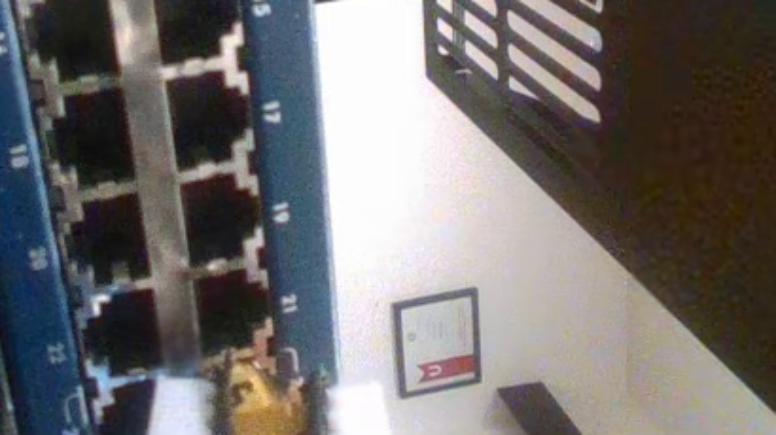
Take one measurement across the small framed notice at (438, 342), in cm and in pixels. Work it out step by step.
Real size ≈ 30.0 cm
Opposite edges: (396, 345), (478, 340)
Size in the image = √((478 − 396)² + (345 − 340)²) = 82 px
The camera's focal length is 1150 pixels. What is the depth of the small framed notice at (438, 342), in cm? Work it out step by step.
Depth = focal length × real size ÷ size in the image = 1150 × 30.0 ÷ 82 = 420.7 cm
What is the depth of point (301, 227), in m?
0.15
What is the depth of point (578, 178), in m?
0.43
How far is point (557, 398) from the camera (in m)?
4.21
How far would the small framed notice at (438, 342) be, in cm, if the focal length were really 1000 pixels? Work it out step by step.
Depth = focal length × real size ÷ size in the image = 1000 × 30.0 ÷ 82 = 365.9 cm
